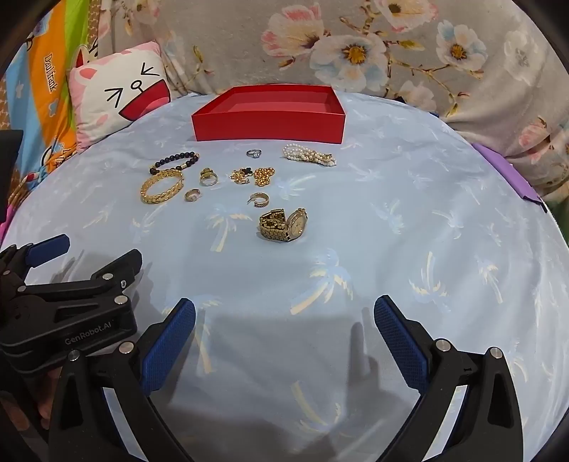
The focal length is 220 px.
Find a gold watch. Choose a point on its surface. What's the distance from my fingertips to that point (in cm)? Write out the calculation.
Where the fingertips would meet: at (287, 299), depth: about 12.9 cm
Gold watch: at (275, 225), depth: about 17.2 cm
Forward = object depth - fingertip depth = 17.2 - 12.9 = 4.3 cm
Right of the fingertips: about -0.9 cm
Down from the fingertips: about -4.7 cm
Total distance = sqrt(forward^2 + right^2 + down^2) = sqrt(4.3^2 + (-0.9)^2 + (-4.7)^2) = 6.4 cm
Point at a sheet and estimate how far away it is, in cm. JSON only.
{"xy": [287, 369], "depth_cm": 10.9}
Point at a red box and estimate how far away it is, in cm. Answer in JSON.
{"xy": [283, 111], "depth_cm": 27.8}
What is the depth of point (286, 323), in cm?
12.8
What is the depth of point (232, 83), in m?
0.567
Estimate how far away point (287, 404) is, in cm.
9.4
